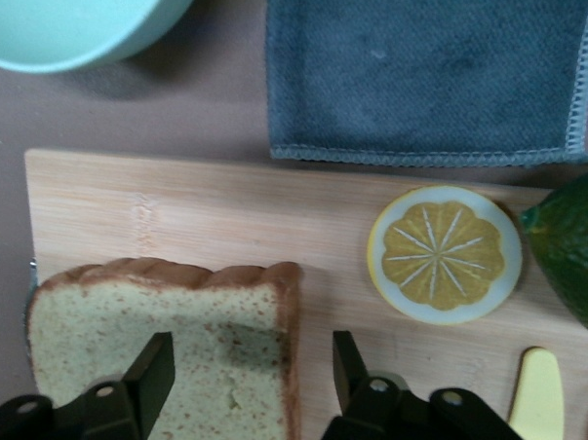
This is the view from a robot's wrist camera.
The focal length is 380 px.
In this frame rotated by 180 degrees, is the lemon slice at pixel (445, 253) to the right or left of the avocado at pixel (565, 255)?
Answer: right
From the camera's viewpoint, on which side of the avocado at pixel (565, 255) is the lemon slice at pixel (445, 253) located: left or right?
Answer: left
